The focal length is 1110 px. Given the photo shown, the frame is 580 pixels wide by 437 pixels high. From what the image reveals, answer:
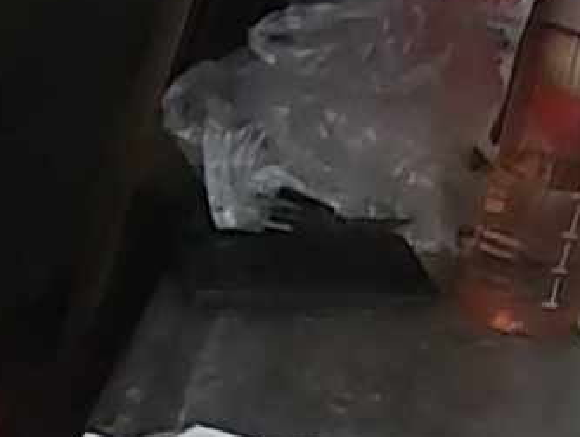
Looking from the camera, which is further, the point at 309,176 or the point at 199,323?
the point at 309,176

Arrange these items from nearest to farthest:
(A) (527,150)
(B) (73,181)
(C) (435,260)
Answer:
1. (A) (527,150)
2. (C) (435,260)
3. (B) (73,181)

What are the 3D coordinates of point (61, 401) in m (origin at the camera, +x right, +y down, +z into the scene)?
(-0.323, 0.258, 1.566)

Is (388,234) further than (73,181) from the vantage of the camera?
No

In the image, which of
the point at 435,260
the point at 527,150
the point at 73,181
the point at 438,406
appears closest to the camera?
the point at 438,406

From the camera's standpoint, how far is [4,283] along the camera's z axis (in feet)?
5.264

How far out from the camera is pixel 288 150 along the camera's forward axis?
33.42 inches

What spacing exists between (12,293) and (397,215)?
0.905 meters

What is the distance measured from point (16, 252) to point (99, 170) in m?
0.262

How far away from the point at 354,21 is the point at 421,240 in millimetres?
172

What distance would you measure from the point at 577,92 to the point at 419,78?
0.618ft

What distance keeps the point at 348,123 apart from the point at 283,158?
7.2 cm

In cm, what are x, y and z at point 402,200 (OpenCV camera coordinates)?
(8.4, -1.4, 82.1)

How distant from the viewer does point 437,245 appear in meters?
0.788

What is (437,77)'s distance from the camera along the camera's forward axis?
825 millimetres

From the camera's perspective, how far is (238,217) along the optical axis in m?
0.734

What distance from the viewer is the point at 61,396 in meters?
1.560

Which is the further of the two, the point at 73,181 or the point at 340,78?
the point at 73,181

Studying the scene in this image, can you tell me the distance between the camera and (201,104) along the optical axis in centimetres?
75.1

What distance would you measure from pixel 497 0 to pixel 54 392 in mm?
895

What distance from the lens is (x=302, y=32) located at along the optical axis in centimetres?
82.8

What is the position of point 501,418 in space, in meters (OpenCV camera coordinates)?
(0.113, 0.107, 0.587)

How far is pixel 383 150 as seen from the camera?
0.809 metres
